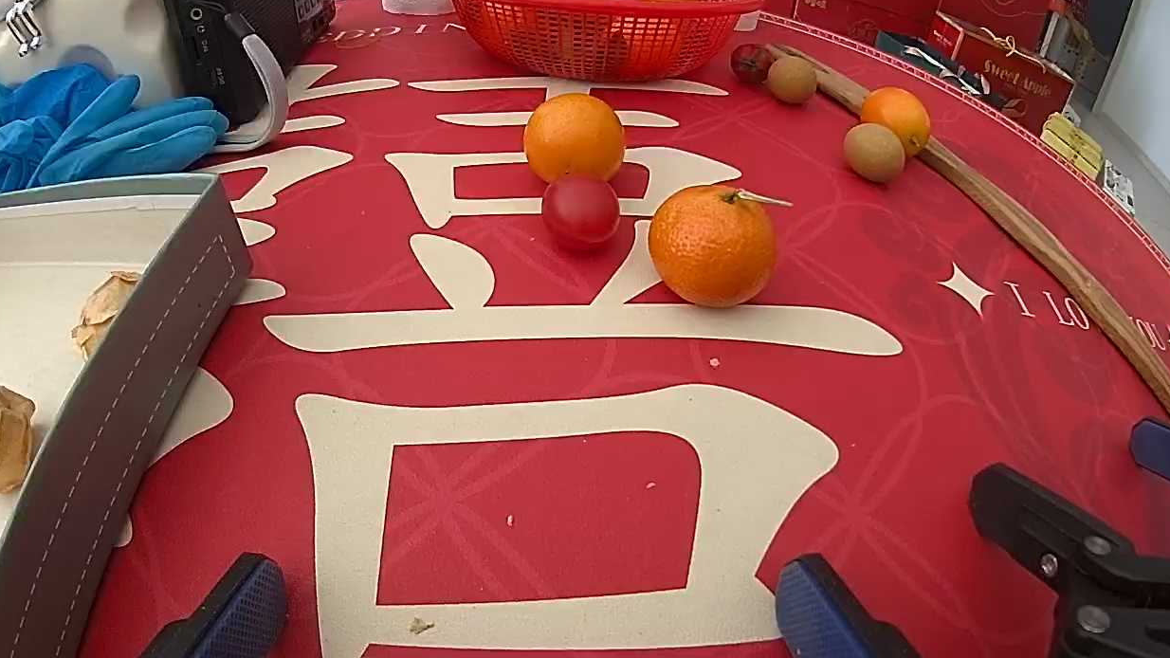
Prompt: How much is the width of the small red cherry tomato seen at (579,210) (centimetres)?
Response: That'd be about 2.2 centimetres.

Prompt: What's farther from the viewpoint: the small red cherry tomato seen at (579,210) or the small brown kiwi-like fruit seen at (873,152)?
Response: the small brown kiwi-like fruit

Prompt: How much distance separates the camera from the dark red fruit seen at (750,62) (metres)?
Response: 0.241 metres or so.

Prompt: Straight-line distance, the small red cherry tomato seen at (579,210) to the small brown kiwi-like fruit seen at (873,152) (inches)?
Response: Best guess: 5.4 inches.

